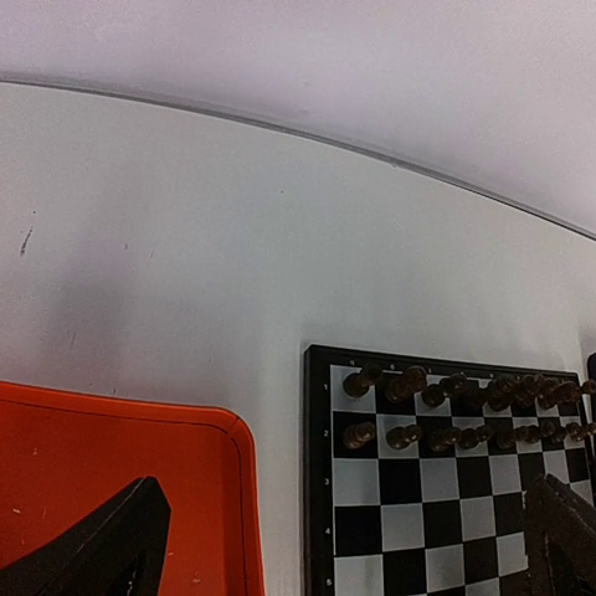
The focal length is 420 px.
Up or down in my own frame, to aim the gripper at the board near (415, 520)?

down

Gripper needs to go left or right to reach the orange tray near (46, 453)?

left

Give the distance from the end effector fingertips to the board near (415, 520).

0.194 m

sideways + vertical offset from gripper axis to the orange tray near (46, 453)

left: 0.180 m, then down: 0.086 m

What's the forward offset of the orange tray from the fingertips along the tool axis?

0.076 m

